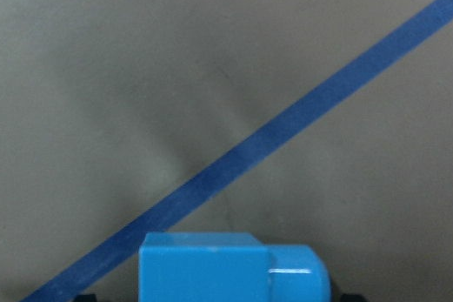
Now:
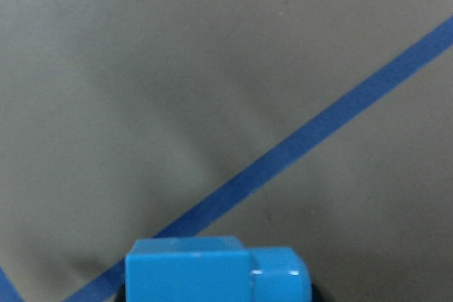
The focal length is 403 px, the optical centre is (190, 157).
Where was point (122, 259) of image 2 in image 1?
[61, 273]
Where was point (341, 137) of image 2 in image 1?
[313, 133]
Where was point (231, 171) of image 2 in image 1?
[189, 171]
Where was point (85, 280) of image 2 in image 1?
[12, 301]
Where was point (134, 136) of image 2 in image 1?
[76, 130]
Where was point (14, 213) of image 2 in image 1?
out of view
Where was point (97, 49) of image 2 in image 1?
[35, 28]
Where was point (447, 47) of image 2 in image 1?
[430, 34]
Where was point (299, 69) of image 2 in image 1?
[266, 56]
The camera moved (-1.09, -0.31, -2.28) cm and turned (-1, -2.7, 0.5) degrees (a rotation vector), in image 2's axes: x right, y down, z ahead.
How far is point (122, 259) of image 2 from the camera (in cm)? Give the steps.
In image 1: (61, 273)
Lens distortion: small
With the camera's turn undone = (61, 273) rotated by (1, 2.7, -0.5) degrees = (83, 265)
Disparity in x = 83 - 122 = -39 px
Pixels from centre = 83 - 190 = -107 px
Depth = (focal length × move right - pixels from centre × move ahead) / disparity = (403 × (-1.09) - (-107) × (-2.28)) / (-39) = (-439.27 - 243.96) / (-39) = -683.23 / (-39) = 17.5 cm
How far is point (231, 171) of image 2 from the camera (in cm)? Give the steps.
In image 1: (189, 171)
Lens distortion: small
With the camera's turn undone = (189, 171) rotated by (1, 2.7, -0.5) degrees = (208, 164)
Disparity in x = 208 - 231 = -23 px
Pixels from centre = 208 - 190 = 18 px
Depth = (focal length × move right - pixels from centre × move ahead) / disparity = (403 × (-1.09) - 18 × (-2.28)) / (-23) = (-439.27 - (-41.04)) / (-23) = -398.23 / (-23) = 17.3 cm
